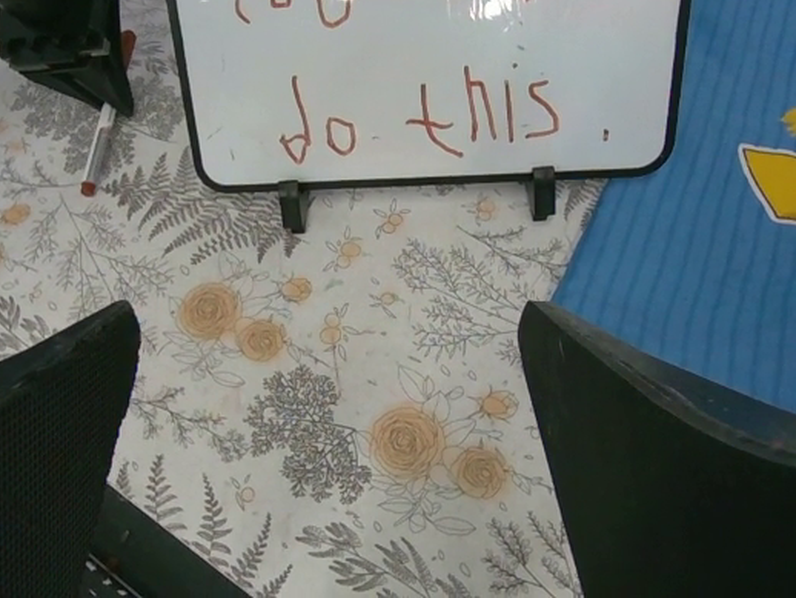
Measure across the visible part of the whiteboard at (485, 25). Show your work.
Physical span ≈ 29.6 cm
Edge pixels: (172, 25), (684, 25)
Span in pixels = 684 - 172 = 512 px
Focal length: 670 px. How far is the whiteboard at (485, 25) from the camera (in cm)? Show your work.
Depth = focal length · physical span / span in pixels = 670 · 29.6 / 512 = 38.7 cm
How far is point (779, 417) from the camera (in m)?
0.086
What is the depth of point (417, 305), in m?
0.408
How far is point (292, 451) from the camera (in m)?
0.369
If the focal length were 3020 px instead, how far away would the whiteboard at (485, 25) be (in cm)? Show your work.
Depth = focal length · physical span / span in pixels = 3020 · 29.6 / 512 = 174.6 cm
